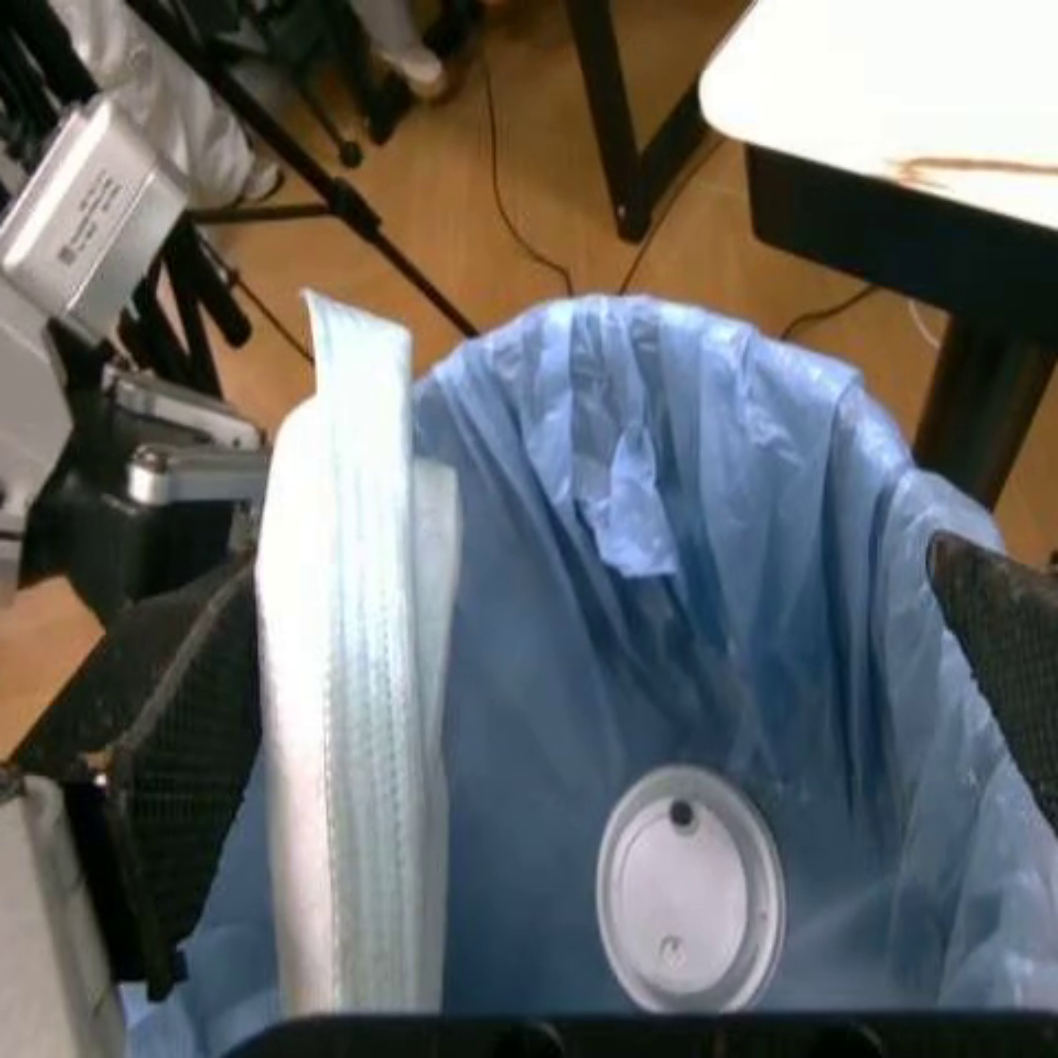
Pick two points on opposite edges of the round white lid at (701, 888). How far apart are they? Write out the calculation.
True size ≈ 8.0 cm
Edge pixels: (598, 888), (783, 888)
Size in the image = 783 - 598 = 185 px
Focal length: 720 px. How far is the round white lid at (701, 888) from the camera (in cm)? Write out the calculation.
Depth = focal length × true size / size in the image = 720 × 8.0 / 185 = 31.1 cm
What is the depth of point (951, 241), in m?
0.223
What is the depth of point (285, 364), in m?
1.610
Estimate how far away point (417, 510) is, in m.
0.112
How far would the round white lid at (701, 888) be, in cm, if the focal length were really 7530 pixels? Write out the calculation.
Depth = focal length × true size / size in the image = 7530 × 8.0 / 185 = 325.6 cm
